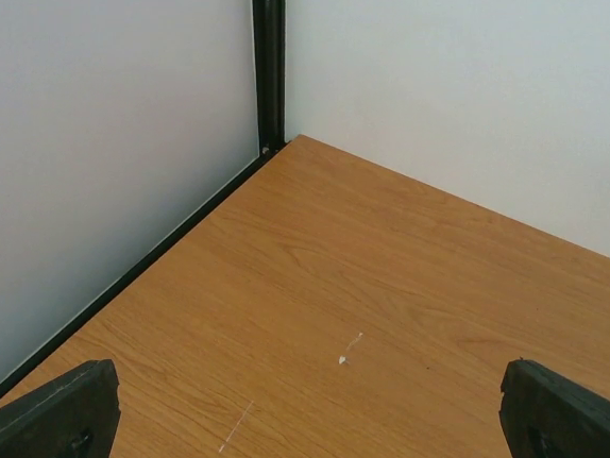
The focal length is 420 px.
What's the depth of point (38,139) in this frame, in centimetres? It's 34.5 centimetres away.
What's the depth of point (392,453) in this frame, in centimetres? It's 32.4 centimetres away.
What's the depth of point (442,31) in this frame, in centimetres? It's 43.8 centimetres away.
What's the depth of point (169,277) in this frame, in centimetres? It's 43.1 centimetres away.
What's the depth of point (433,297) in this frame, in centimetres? It's 43.2 centimetres away.
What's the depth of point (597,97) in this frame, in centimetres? It's 39.8 centimetres away.
